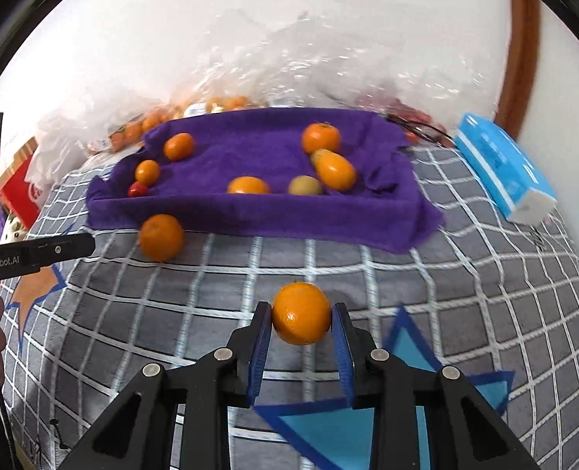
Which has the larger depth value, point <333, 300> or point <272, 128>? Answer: point <272, 128>
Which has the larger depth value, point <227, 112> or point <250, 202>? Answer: point <227, 112>
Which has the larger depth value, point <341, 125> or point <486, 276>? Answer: point <341, 125>
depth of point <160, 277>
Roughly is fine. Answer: 174 mm
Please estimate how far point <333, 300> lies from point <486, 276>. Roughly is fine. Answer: 128 mm
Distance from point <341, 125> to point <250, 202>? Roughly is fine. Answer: 199 mm
